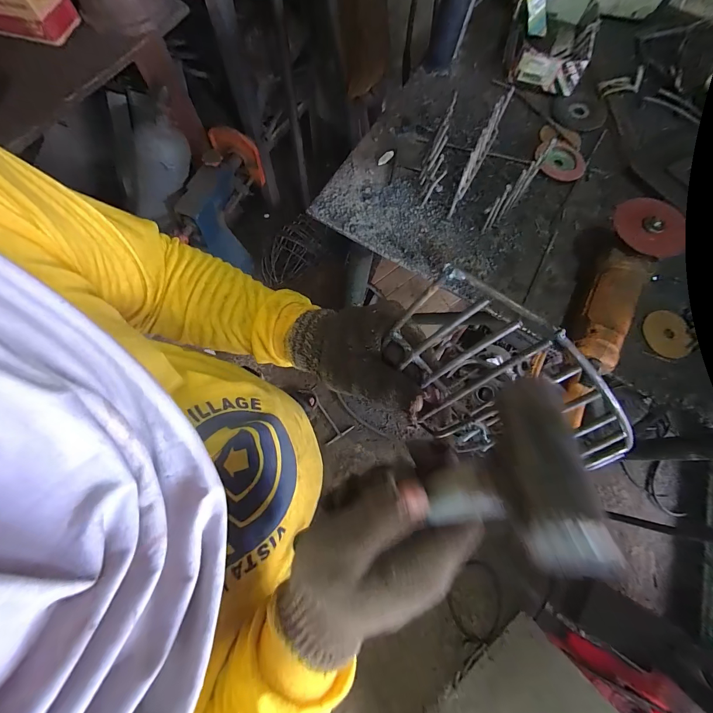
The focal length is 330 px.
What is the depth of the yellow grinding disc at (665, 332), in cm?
50.6
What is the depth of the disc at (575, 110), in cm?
63.7
